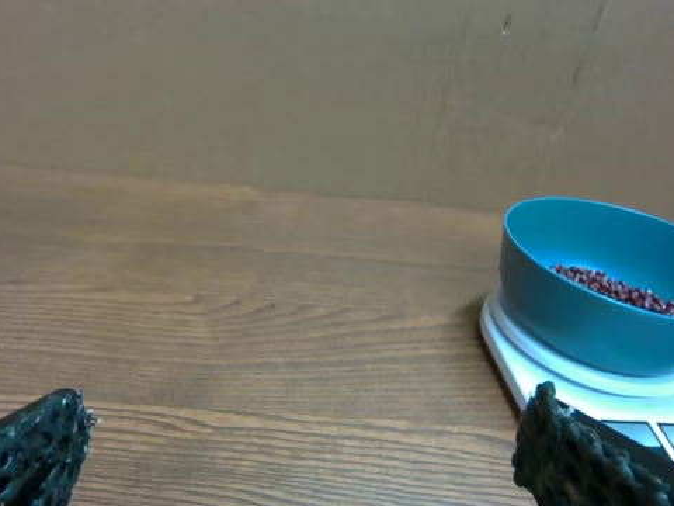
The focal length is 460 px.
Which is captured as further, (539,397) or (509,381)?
(509,381)

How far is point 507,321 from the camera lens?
35.2cm

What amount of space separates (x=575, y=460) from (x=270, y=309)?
32.3cm

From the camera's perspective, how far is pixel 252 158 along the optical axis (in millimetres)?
593

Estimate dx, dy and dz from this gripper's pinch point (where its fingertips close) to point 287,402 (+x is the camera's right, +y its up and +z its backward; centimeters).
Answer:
(-2.7, -6.7, -21.1)

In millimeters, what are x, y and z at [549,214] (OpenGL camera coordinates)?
(182, 33, -402)

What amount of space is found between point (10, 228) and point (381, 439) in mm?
423

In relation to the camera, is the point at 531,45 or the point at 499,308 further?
the point at 531,45

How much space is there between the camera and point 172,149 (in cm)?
58.3

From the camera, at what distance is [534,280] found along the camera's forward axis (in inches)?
12.21

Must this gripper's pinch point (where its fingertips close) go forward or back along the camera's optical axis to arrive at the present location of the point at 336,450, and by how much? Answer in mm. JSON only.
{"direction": "forward", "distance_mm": 185}

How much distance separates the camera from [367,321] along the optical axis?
0.39m

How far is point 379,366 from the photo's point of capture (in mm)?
348

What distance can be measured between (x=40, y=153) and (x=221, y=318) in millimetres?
408

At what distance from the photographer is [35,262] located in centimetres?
40.5

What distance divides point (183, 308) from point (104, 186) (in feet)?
0.92

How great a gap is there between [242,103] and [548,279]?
41.3 centimetres

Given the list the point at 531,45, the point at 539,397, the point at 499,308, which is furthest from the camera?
the point at 531,45

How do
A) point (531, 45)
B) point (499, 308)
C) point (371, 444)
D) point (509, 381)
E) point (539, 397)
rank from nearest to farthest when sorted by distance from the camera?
1. point (539, 397)
2. point (371, 444)
3. point (509, 381)
4. point (499, 308)
5. point (531, 45)

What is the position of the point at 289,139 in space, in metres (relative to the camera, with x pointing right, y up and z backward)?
(-0.061, 0.144, -0.582)

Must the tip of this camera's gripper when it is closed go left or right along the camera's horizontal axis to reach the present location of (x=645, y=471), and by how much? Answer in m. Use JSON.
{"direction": "right", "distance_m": 0.050}

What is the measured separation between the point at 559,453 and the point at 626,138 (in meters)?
0.63

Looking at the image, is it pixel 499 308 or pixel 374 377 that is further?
pixel 499 308

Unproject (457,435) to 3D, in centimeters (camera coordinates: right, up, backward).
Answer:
(7.8, -11.9, -30.2)

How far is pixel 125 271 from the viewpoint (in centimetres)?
41.0

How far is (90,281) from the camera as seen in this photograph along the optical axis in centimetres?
39.1

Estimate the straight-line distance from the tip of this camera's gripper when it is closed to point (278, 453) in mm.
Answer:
199
